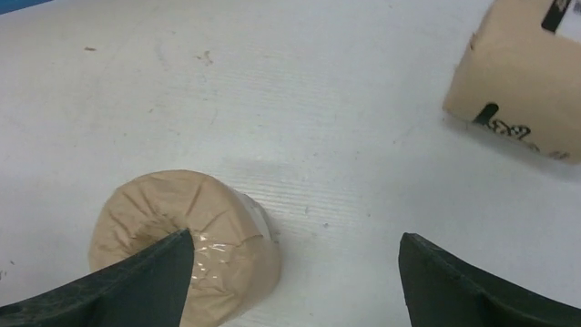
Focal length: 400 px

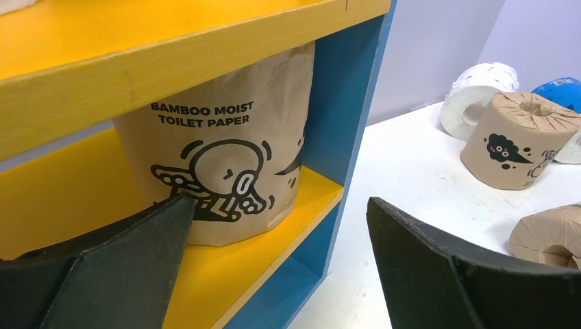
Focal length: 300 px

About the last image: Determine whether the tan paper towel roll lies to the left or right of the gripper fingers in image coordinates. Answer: right
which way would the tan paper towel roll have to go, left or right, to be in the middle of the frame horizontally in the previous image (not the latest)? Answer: left
